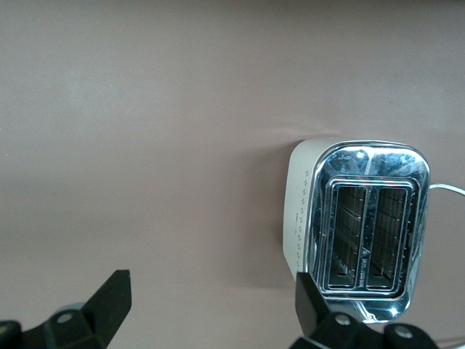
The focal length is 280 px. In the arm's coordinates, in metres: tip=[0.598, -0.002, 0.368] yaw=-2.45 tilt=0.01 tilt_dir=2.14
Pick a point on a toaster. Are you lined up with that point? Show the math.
Toaster: pixel (363, 225)
Where the gripper would land: (227, 181)
Gap right in the picture ~ 0.178 m
Gap up in the picture ~ -0.032 m
Picture right, in the arm's axes = (cos(yaw), sin(yaw)) = (cos(-2.45), sin(-2.45)) = (-0.770, -0.638)
Picture up, in the arm's axes = (-sin(yaw), cos(yaw)) = (0.638, -0.770)
Move = gap right * picture right + gap up * picture up = 0.178 * (-0.770, -0.638) + (-0.032) * (0.638, -0.770) = (-0.157, -0.089) m
Goal = tip + move = (0.598, -0.002) + (-0.157, -0.089) = (0.441, -0.091) m
Distance to move = sqrt((-0.157)**2 + (-0.089)**2) = 0.180 m
Lined up (within 0.02 m)? 0.180 >= 0.02, so no
